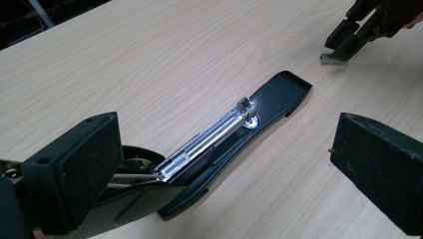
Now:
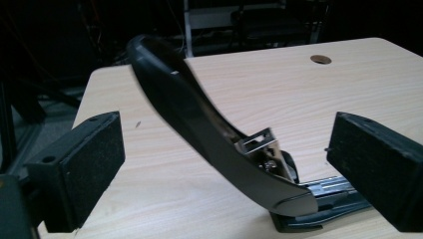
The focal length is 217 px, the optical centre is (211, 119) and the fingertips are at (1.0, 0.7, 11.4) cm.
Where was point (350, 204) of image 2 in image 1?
[228, 151]
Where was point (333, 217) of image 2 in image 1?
[215, 173]
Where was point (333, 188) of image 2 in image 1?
[198, 150]
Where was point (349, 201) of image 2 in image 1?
[225, 149]
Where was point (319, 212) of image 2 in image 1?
[199, 177]
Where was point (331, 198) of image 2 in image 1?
[203, 158]
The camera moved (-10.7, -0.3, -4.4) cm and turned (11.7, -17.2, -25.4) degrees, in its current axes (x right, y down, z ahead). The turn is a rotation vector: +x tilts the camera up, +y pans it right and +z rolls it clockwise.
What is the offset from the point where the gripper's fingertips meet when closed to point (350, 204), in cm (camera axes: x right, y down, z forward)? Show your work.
Match in image 1: (228, 151)
Lens distortion: small
Corrected for the turn = (228, 151) rotated by (-11.7, 17.2, 25.4) degrees = (270, 221)
Shift in x = 270 - 350 = -80 px
Pixels from centre = 270 - 211 = 59 px
Depth = (focal length * move right - pixels from centre * move ahead) / shift = (217 * (-10.7) - 59 * (-4.4)) / (-80) = (-2321.9 - (-259.6)) / (-80) = -2062.3 / (-80) = 25.8 cm
Right of the camera: about 16.7 cm
Down from the camera: about 10.2 cm
From the fingertips = (right, down, depth) - fingertips = (16.7, 10.2, 25.8) - (1.0, 0.7, 11.4) = (15.7, 9.5, 14.4) cm
If I closed now, would that point be between the fingertips? no
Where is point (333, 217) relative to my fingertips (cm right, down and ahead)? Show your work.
Match in image 1: (215, 173)
Lens distortion: small
Corrected for the turn = (215, 173) rotated by (-11.7, 17.2, 25.4) degrees = (246, 236)
Shift in x = 246 - 333 = -87 px
Pixels from centre = 246 - 211 = 35 px
Depth = (focal length * move right - pixels from centre * move ahead) / shift = (217 * (-10.7) - 35 * (-4.4)) / (-87) = (-2321.9 - (-154)) / (-87) = -2167.9 / (-87) = 24.9 cm
Right of the camera: about 14.2 cm
Down from the camera: about 11.4 cm
From the fingertips = (right, down, depth) - fingertips = (14.2, 11.4, 24.9) - (1.0, 0.7, 11.4) = (13.2, 10.7, 13.5) cm
If I closed now, would that point be between the fingertips? no
